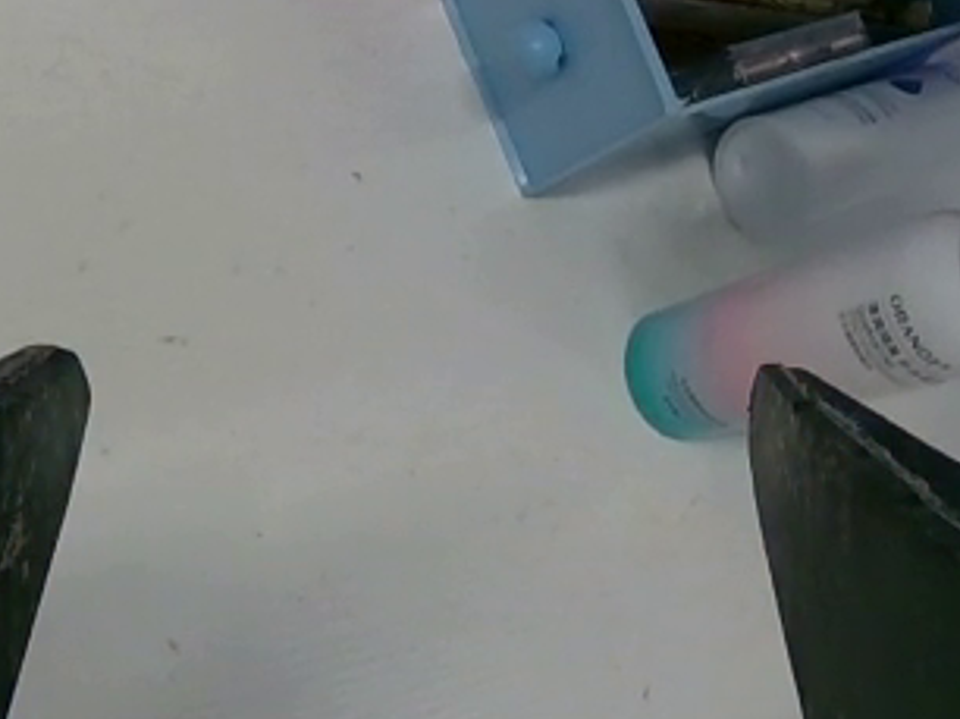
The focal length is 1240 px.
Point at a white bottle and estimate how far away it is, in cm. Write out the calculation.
Pixel: (920, 306)
Opposite edges: (850, 249), (897, 389)
Size in the image = sqrt((897 - 850)^2 + (389 - 249)^2) = 148 px
True size: about 3.9 cm
Distance from the camera = focal length * true size / size in the image = 1240 * 3.9 / 148 = 32.7 cm
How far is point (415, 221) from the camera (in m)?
0.377
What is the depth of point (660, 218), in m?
0.430
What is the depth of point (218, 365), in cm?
33.1
